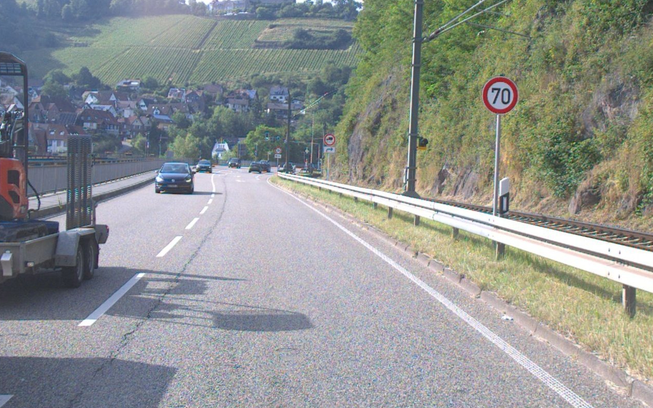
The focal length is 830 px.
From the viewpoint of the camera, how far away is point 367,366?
21.5 ft

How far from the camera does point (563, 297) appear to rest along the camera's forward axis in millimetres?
8063

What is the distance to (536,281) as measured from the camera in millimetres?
9166

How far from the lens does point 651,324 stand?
22.0 ft

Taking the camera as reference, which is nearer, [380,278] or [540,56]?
[380,278]

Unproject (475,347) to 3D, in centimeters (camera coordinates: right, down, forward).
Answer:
(124, 114, 706)

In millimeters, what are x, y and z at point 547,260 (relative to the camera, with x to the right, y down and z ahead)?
(2874, 699, 10948)

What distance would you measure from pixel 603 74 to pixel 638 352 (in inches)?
1121

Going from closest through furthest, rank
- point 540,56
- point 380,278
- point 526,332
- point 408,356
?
point 408,356 < point 526,332 < point 380,278 < point 540,56

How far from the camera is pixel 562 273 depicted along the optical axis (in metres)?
10.4

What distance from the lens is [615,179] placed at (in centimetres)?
2936

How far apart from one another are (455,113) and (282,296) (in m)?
41.5

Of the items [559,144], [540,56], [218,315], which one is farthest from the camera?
[540,56]

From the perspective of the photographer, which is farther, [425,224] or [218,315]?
[425,224]

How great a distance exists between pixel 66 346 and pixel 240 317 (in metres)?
2.00

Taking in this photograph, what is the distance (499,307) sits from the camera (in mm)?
9030

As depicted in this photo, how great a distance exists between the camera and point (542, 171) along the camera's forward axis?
108 ft

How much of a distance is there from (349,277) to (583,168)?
22.8 meters

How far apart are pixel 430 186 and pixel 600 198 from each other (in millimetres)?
21827

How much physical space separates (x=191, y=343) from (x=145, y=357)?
0.61m

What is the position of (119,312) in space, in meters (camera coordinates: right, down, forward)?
(-2.12, 1.05, 8.55)

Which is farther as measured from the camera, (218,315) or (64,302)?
(64,302)

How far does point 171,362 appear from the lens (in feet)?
21.2
